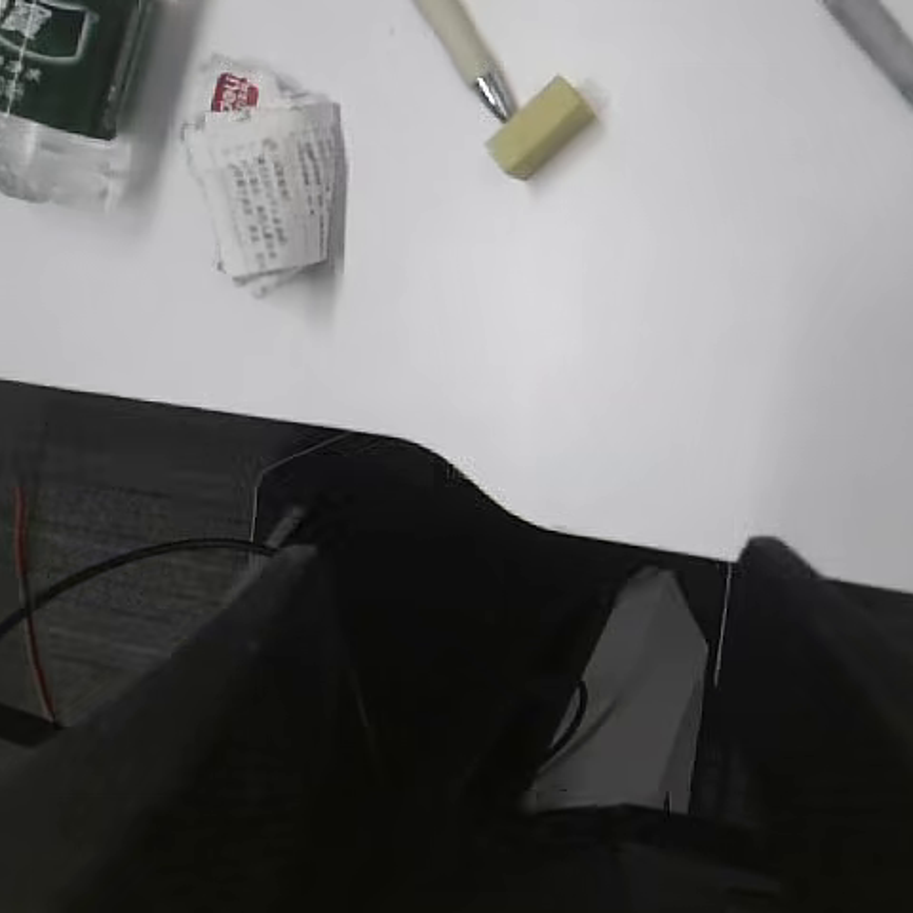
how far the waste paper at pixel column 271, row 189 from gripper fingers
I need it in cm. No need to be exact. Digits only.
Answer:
22
